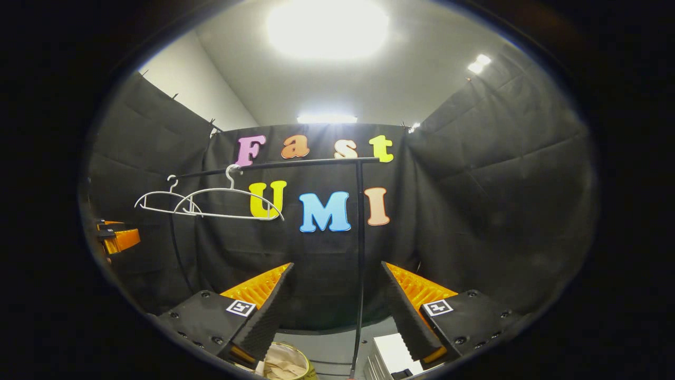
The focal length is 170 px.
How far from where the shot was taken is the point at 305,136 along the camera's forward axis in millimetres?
1298

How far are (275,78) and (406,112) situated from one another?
2309mm

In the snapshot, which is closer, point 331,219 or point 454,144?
point 454,144

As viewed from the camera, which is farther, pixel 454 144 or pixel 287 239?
pixel 287 239

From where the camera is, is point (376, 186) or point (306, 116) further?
point (306, 116)

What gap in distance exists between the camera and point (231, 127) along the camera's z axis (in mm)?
2050

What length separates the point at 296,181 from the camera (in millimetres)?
1200

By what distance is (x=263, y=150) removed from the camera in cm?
126.1

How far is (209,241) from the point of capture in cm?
94.1

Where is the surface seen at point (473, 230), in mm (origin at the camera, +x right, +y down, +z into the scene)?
(601, 186, 558)

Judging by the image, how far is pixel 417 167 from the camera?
1111 mm

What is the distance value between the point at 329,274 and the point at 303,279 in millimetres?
183

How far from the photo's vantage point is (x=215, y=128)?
1284mm

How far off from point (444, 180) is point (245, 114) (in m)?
3.140

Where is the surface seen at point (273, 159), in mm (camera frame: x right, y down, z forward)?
(-518, -313, 1244)

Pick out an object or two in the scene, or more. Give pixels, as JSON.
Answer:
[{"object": "hamper", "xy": [287, 361]}]

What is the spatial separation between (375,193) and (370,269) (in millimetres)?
606

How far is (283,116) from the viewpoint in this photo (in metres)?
2.764
